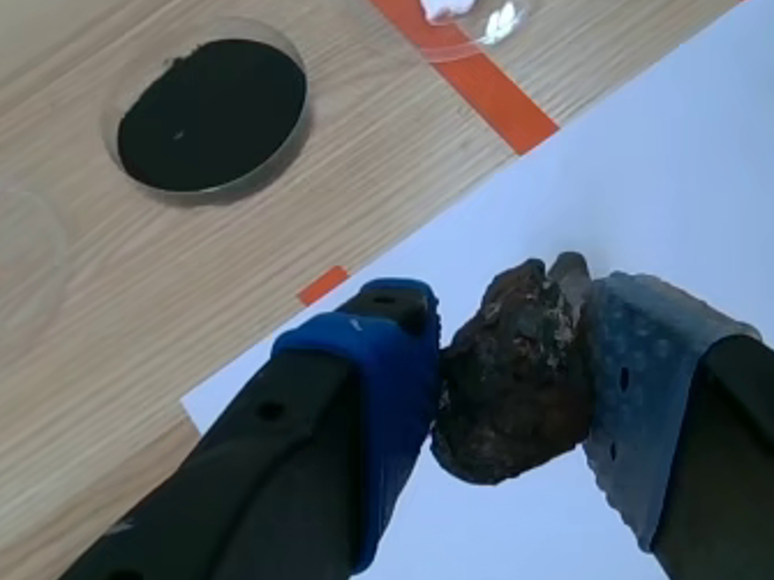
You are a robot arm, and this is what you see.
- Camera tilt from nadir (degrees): 27
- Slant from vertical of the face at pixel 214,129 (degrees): 89
